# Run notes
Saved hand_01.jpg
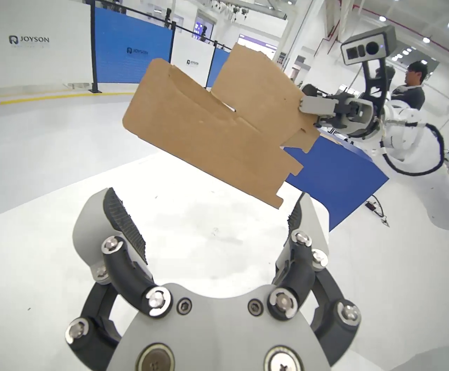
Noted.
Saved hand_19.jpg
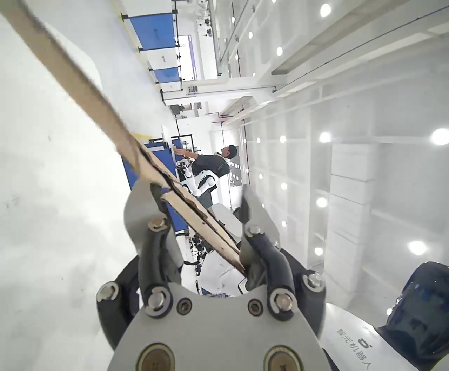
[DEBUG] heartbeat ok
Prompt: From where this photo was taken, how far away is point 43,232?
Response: 0.24 metres

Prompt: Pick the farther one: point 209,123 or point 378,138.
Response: point 209,123

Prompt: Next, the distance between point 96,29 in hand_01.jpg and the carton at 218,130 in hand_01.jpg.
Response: 3.27 metres

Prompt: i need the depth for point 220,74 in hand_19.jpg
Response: 7.18 metres

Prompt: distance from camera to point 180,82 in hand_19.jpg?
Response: 6.35 metres

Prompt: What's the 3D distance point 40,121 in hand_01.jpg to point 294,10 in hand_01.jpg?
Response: 7.97 metres

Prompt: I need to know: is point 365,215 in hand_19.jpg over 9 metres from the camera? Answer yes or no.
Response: no

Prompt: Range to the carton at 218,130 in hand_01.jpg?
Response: 0.19 metres

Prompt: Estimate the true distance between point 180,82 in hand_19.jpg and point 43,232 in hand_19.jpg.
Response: 7.53 metres

